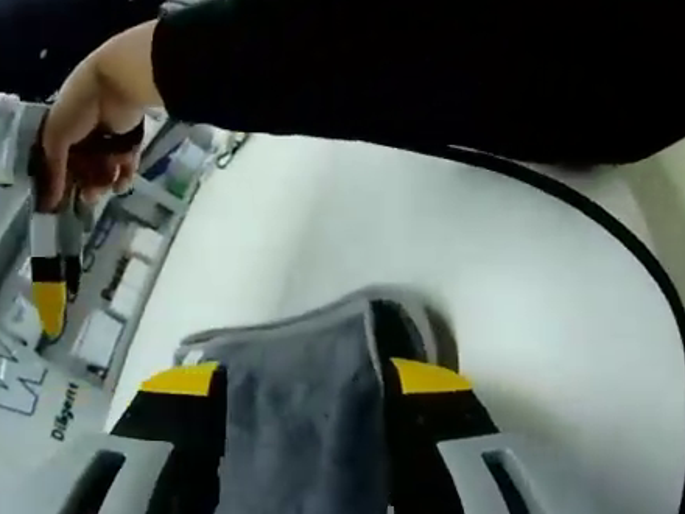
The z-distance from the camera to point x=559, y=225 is 11.7 centimetres.
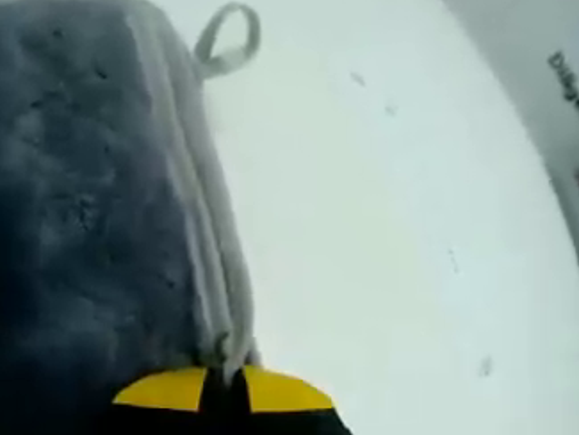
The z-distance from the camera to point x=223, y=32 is 19.6 centimetres.
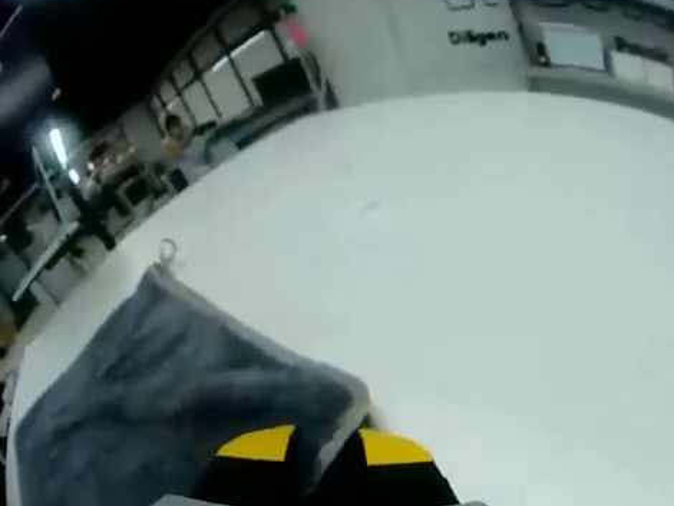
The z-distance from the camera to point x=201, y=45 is 368.0 centimetres.
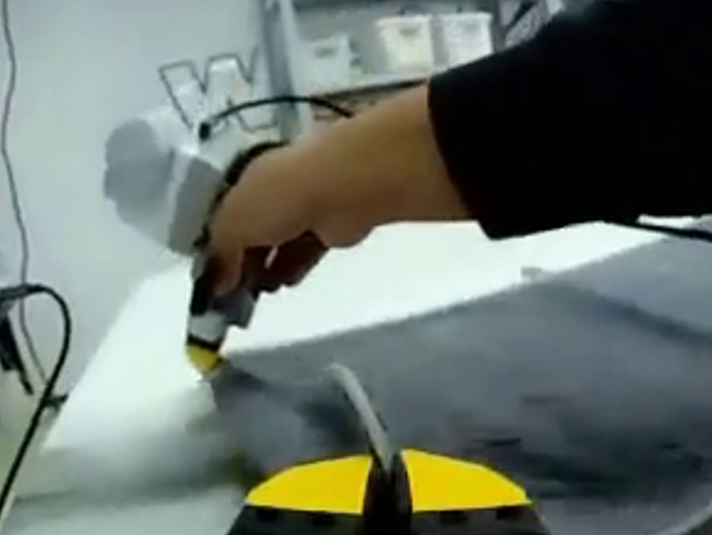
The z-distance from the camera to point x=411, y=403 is 32.2 centimetres.
